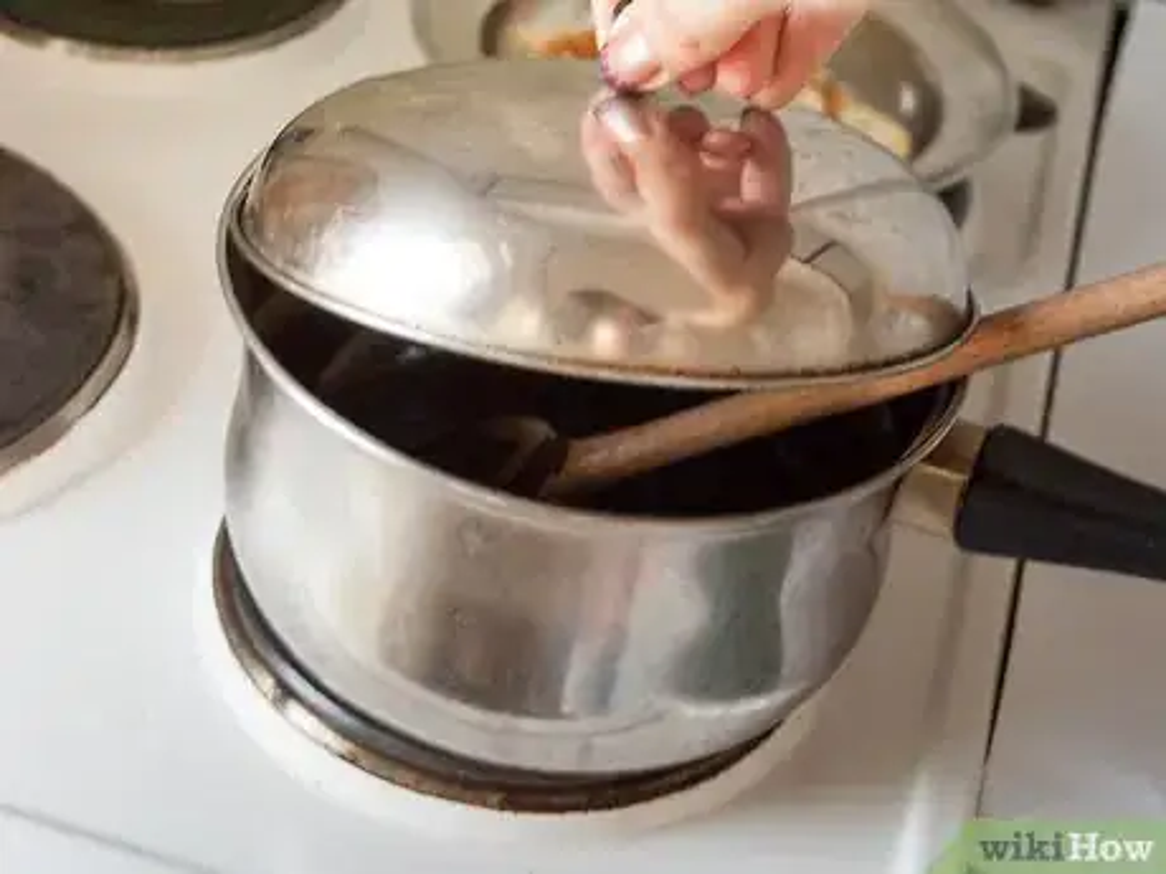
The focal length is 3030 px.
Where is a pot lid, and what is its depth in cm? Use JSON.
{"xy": [584, 264], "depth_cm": 74.7}
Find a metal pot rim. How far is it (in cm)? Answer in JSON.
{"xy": [551, 510], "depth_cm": 74.0}
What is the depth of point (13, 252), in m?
0.961
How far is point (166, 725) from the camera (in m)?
0.836
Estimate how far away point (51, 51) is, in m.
1.065
